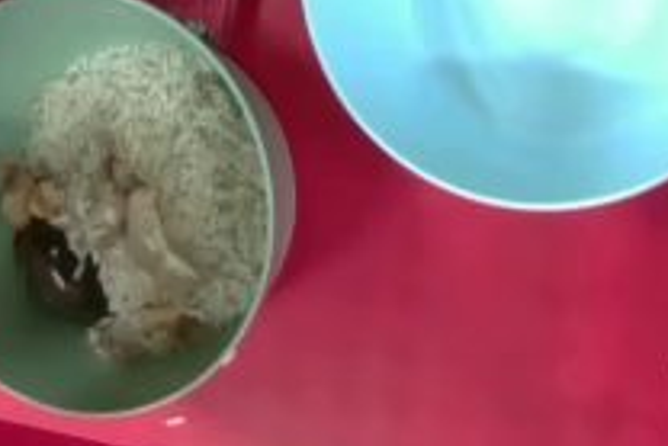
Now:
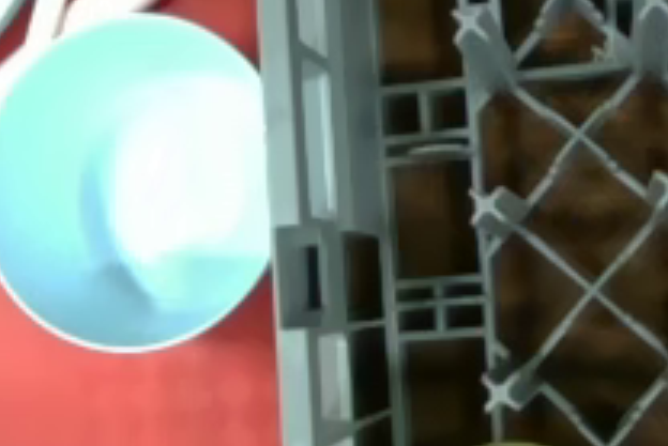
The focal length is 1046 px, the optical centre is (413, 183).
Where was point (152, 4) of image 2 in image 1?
out of view
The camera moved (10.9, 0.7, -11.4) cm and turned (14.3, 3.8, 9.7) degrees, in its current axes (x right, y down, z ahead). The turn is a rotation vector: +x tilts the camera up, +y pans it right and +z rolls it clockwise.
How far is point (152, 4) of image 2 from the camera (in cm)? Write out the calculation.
Same point in image 1: out of view, so can't triangulate
Estimated depth ≈ 41.6 cm
